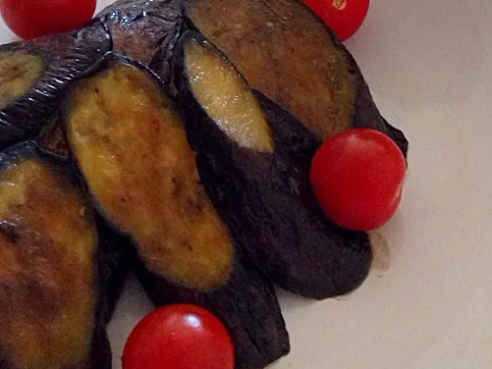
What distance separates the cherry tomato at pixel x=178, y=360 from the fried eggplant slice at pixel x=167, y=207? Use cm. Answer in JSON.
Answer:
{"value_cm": 4.0}
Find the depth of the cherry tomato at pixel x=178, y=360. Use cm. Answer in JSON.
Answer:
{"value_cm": 29.1}
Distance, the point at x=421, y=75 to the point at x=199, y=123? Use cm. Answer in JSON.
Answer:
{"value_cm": 6.8}
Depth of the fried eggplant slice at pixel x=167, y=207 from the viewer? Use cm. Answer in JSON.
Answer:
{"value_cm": 31.6}
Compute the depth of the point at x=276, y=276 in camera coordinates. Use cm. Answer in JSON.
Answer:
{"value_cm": 31.7}
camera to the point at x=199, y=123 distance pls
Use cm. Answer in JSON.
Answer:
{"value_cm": 32.2}
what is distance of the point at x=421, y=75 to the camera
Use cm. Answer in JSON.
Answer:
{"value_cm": 36.2}
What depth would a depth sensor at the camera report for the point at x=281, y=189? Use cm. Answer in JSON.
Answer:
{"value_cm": 31.9}
